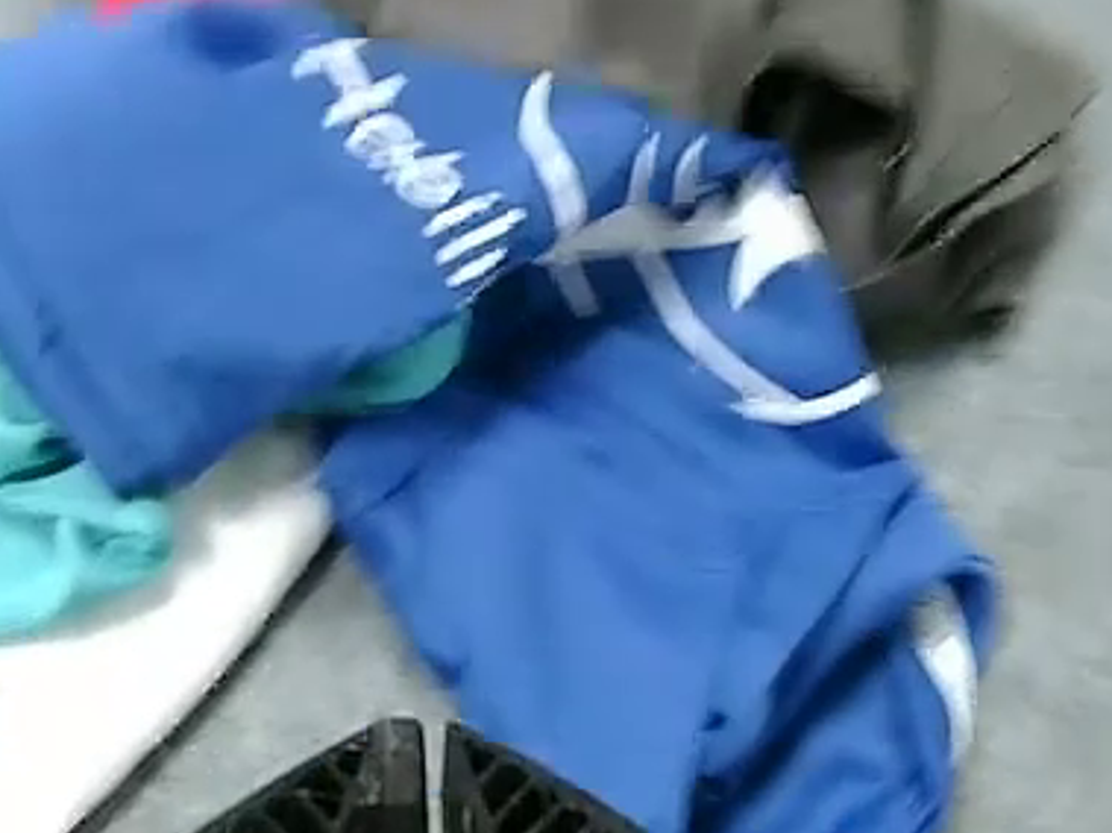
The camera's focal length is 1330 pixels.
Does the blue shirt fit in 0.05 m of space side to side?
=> No.
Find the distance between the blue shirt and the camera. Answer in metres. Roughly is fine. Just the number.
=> 0.31
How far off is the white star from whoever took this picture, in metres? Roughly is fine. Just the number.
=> 0.33
